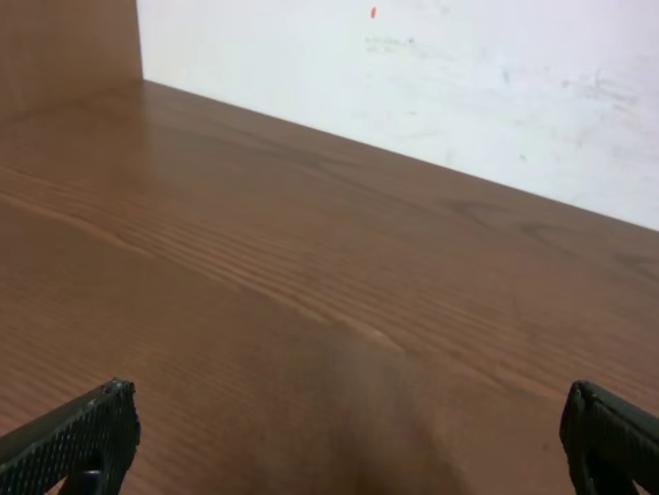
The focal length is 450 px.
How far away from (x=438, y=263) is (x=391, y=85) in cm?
26.9

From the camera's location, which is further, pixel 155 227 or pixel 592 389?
pixel 155 227

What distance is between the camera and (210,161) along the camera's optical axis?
1.726 feet

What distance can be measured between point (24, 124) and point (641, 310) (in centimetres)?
70.0

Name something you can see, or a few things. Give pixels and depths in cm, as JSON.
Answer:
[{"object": "white wall", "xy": [521, 95], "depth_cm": 52.4}]

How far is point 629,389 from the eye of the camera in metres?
0.331

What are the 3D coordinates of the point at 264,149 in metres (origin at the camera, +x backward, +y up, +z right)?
(-0.572, 0.125, -0.083)

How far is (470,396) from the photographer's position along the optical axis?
306 millimetres

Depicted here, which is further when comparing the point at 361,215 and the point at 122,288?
the point at 361,215

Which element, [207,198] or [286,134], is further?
[286,134]

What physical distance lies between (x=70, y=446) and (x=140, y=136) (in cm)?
53.8

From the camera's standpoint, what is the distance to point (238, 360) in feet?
1.001

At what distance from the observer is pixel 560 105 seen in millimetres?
513

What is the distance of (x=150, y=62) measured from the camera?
0.691m

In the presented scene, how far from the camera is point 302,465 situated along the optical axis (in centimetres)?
25.3

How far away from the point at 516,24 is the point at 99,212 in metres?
0.480

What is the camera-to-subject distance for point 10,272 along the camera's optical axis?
34.1cm

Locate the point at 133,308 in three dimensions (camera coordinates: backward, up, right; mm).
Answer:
(-329, -45, -143)
